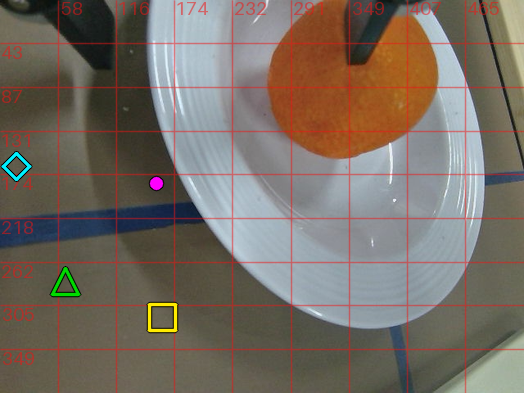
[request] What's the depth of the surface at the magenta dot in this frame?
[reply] 15.7 cm
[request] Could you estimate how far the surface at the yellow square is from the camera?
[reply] 14.7 cm
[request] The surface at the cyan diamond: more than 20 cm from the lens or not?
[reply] Nope
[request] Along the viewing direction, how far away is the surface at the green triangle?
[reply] 13.2 cm
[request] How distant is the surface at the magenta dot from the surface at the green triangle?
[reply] 5.0 cm
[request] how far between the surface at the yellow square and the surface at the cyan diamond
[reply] 7.5 cm
